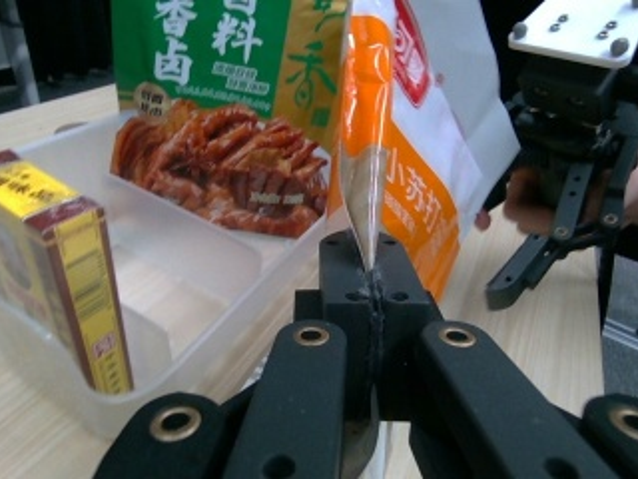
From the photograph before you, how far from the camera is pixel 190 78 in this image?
271mm

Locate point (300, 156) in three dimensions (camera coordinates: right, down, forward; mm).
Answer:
(-14, -61, 318)

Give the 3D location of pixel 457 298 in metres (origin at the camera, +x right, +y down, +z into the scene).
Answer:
(0.110, 0.047, 0.342)

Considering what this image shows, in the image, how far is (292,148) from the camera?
31.2 cm

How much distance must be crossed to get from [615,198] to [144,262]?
293mm

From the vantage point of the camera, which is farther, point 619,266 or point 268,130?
point 619,266

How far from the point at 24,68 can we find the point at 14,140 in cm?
158.0

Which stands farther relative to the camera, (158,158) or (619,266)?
(619,266)

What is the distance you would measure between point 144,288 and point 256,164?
0.379 feet

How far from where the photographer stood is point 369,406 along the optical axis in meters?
0.083

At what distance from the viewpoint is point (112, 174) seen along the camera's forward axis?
29.9cm

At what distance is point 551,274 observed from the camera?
38.9 centimetres

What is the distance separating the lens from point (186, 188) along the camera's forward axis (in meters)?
0.309

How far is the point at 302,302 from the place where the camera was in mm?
91

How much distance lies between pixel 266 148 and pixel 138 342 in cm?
15.7

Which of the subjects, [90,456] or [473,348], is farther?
[90,456]

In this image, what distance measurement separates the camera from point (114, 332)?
19.5 cm

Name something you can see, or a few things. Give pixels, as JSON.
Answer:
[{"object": "clear plastic tray", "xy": [196, 290]}]
